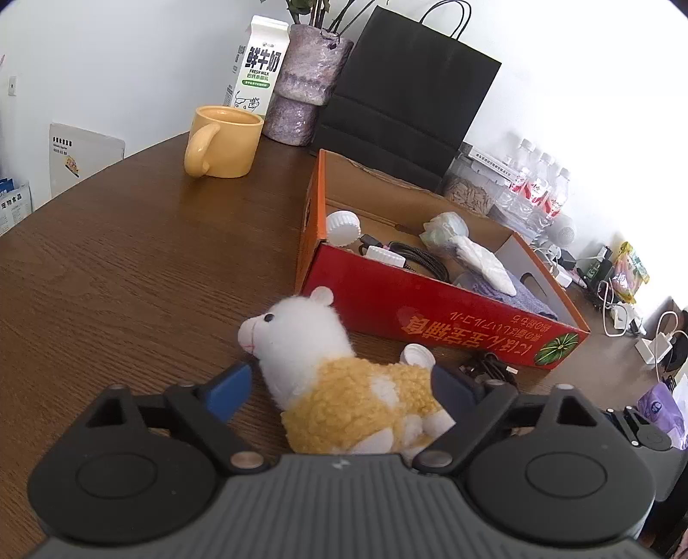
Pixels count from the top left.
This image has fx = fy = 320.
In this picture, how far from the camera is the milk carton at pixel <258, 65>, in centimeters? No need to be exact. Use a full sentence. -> The milk carton at pixel <258, 65> lies at roughly 44 cm from the camera.
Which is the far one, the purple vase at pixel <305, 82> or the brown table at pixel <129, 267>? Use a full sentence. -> Between the brown table at pixel <129, 267> and the purple vase at pixel <305, 82>, the one that lies farther from the camera is the purple vase.
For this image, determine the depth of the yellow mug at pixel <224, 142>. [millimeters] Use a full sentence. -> The range from the camera to the yellow mug at pixel <224, 142> is 342 mm.
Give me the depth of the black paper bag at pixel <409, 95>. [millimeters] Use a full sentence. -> Relative to the camera, the black paper bag at pixel <409, 95> sits at a depth of 495 mm.
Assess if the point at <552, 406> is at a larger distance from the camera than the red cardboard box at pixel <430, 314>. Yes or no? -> no
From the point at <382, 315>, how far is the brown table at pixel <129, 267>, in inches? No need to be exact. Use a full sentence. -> The direct distance between the point at <382, 315> and the brown table at pixel <129, 267> works out to 8 in.
